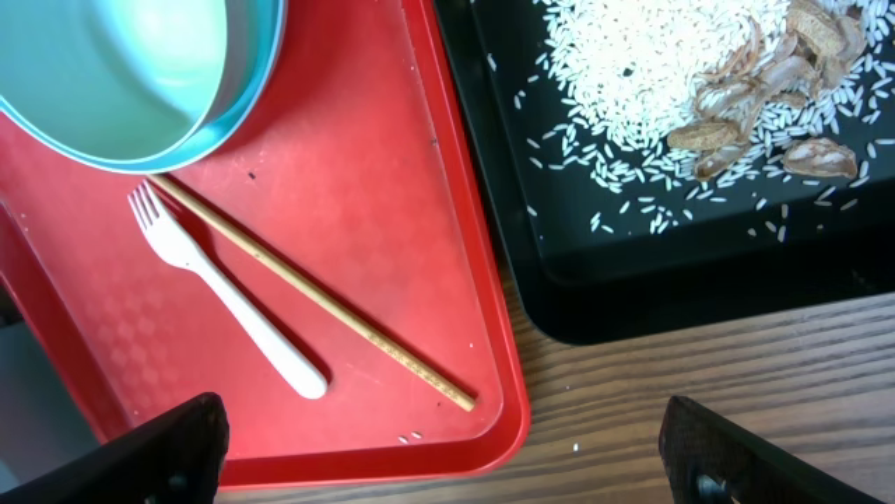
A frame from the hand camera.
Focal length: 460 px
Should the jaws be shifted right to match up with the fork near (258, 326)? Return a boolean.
False

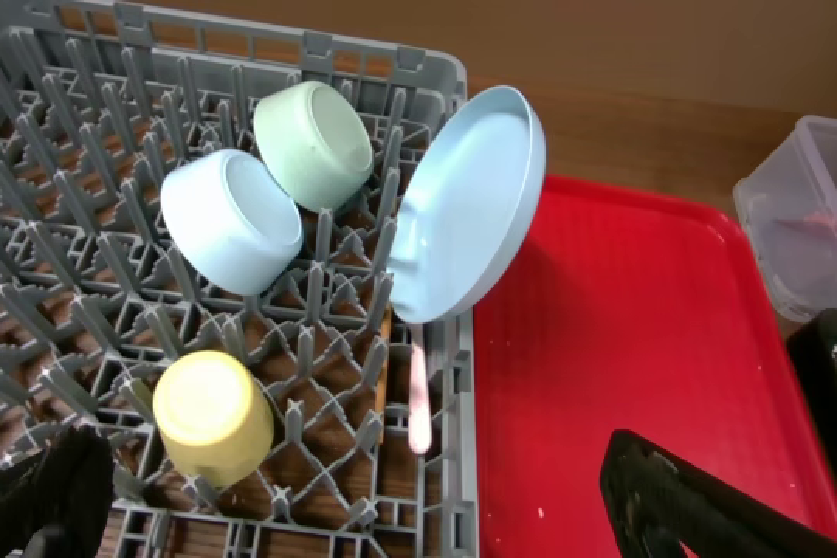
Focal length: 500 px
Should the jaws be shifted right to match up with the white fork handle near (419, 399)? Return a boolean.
True

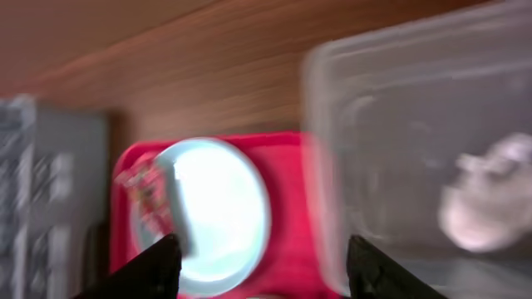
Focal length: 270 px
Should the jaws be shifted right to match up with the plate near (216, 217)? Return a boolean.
False

